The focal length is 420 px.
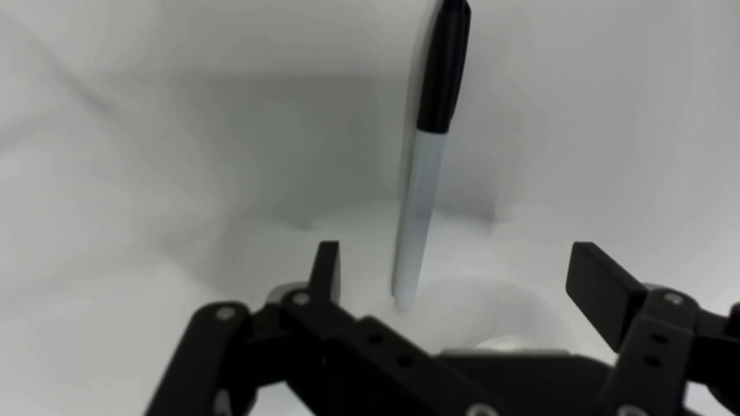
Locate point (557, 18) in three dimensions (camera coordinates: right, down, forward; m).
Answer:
(0.073, -0.075, 0.167)

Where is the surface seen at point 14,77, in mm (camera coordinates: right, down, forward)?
(-135, -50, 160)

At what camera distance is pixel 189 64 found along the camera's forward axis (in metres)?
0.164

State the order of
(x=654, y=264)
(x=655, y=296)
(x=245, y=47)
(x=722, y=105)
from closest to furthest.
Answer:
(x=655, y=296)
(x=245, y=47)
(x=722, y=105)
(x=654, y=264)

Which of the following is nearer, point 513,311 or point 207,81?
point 207,81

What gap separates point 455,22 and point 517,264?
0.118 m

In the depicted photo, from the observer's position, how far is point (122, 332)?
0.675 feet

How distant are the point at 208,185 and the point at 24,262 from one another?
9.0 centimetres

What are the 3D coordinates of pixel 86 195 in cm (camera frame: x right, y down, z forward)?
(-12.1, -0.6, 18.0)

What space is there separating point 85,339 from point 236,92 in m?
0.143

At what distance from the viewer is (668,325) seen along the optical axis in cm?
9.6

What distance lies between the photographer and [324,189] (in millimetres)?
187

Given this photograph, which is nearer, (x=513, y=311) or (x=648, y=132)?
(x=648, y=132)

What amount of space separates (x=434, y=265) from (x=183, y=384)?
140 millimetres

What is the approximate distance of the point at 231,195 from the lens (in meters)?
0.185

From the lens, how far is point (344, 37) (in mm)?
164

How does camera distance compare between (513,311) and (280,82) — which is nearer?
(280,82)

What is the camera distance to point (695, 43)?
175 mm

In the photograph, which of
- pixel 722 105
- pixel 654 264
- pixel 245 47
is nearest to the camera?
pixel 245 47

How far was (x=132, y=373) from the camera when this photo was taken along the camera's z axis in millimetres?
215

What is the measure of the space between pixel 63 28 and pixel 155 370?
16.0 centimetres

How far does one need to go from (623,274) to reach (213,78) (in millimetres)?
160

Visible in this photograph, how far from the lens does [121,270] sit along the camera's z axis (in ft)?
0.636
